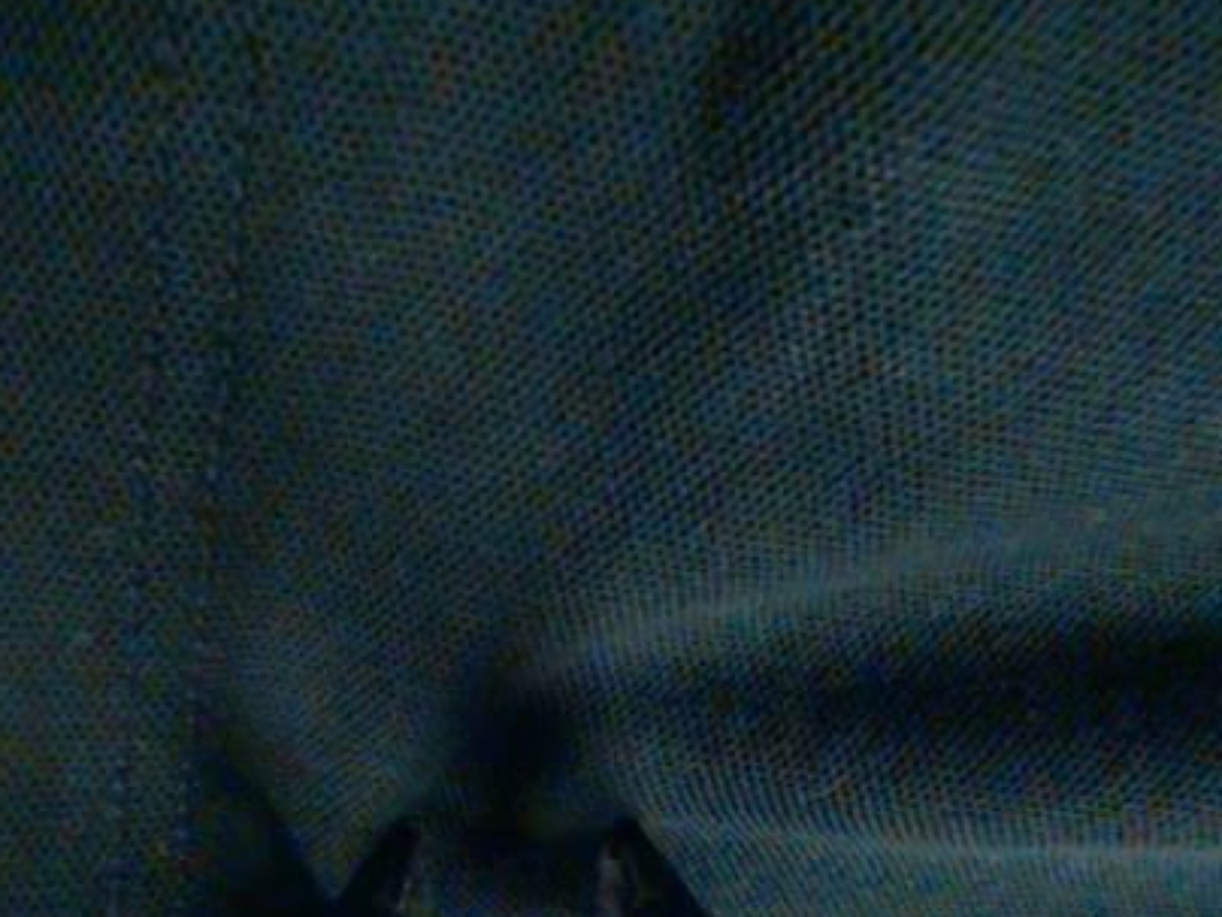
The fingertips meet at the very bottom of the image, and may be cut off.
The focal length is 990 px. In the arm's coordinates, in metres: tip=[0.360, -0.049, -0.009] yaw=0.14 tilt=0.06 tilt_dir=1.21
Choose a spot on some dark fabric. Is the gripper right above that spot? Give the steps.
Dark fabric: at (721, 416)
Where the gripper would land: (512, 882)
Offset right in the image ≈ 0.016 m
Offset up in the image ≈ 0.047 m
Image right, in the arm's axes = (cos(yaw), sin(yaw)) = (cos(0.14), sin(0.14)) = (0.990, 0.140)
Image up, in the arm's axes = (-sin(yaw), cos(yaw)) = (-0.140, 0.990)
Move = offset right × image right + offset up × image up = 0.016 × (0.990, 0.140) + 0.047 × (-0.140, 0.990) = (0.009, 0.049) m
Goal = tip + move = (0.360, -0.049) + (0.009, 0.049) = (0.369, 0.000) m
Length of the move = √(0.009² + 0.049²) = 0.050 m
Lined up (within 0.02 m)? 0.050 ≥ 0.02, so no
